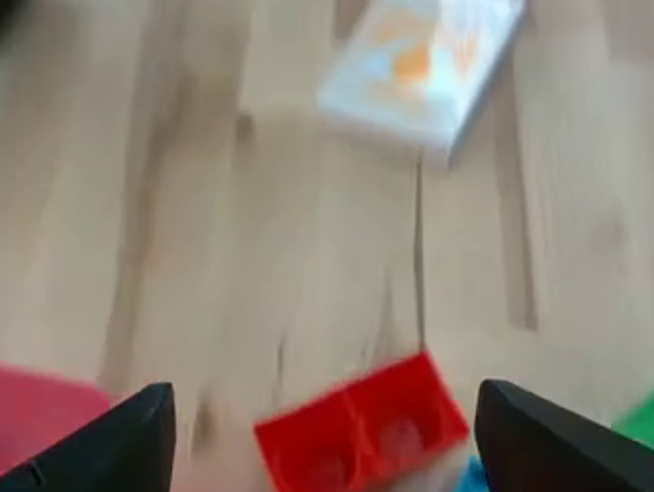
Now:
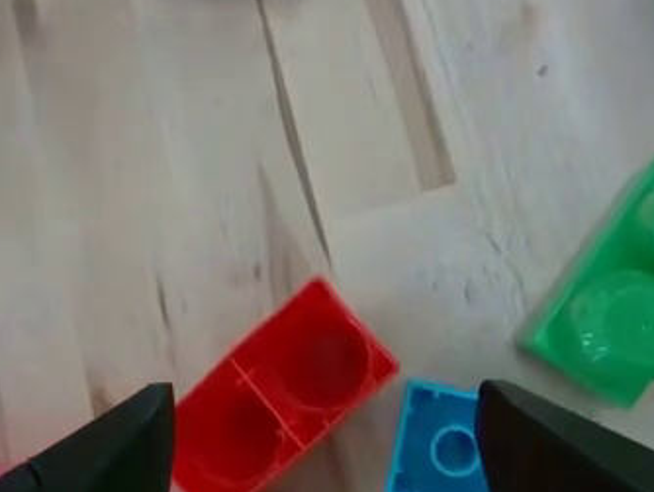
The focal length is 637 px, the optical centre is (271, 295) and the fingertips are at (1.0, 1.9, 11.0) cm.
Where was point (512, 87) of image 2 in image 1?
[597, 275]
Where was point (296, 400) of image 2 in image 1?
[371, 445]
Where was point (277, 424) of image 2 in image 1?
[354, 456]
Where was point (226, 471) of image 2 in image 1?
[301, 486]
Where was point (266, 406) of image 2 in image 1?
[352, 435]
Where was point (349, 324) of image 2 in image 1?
[436, 390]
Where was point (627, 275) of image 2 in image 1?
out of view
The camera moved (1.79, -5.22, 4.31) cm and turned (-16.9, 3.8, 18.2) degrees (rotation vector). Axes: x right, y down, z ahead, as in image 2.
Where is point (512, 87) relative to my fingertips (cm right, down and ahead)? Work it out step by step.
Same point in image 1: (597, 275)
Lens distortion: small
Without the rotation = (597, 275) rotated by (16.9, -3.8, -18.2) degrees = (515, -16)
Disparity in y = -16 - 87 = -103 px
Pixels from centre = -16 - 295 = -311 px
Depth = (focal length · move down - pixels from centre · move ahead) / disparity = (637 · (-5.22) - (-311) · 4.31) / (-103) = (-3325.14 - (-1340.41)) / (-103) = -1984.73 / (-103) = 19.3 cm
Right of the camera = (x - centre x) · depth / focal length = (512 - 271) · 19.3 / 637 = 7.3 cm
Down from the camera = (y - centre y) · depth / focal length = (87 - 295) · 19.3 / 637 = -6.3 cm
Offset = (right, down, depth) - fingertips = (7.3, -6.3, 19.3) - (1.0, 1.9, 11.0) = (6.3, -8.2, 8.3) cm
Between the fingers? no
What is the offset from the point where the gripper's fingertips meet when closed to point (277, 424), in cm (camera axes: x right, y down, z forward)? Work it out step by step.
Same point in image 1: (354, 456)
Lens distortion: small
Without the rotation = (354, 456) rotated by (16.9, -3.8, -18.2) degrees = (326, 241)
Disparity in y = 241 - 424 = -183 px
Pixels from centre = 241 - 295 = -54 px
Depth = (focal length · move down - pixels from centre · move ahead) / disparity = (637 · (-5.22) - (-54) · 4.31) / (-183) = (-3325.14 - (-232.74)) / (-183) = -3092.4 / (-183) = 16.9 cm
Right of the camera = (x - centre x) · depth / focal length = (277 - 271) · 16.9 / 637 = 0.2 cm
Down from the camera = (y - centre y) · depth / focal length = (424 - 295) · 16.9 / 637 = 3.4 cm
Offset = (right, down, depth) - fingertips = (0.2, 3.4, 16.9) - (1.0, 1.9, 11.0) = (-0.8, 1.5, 5.9) cm
Between the fingers? no
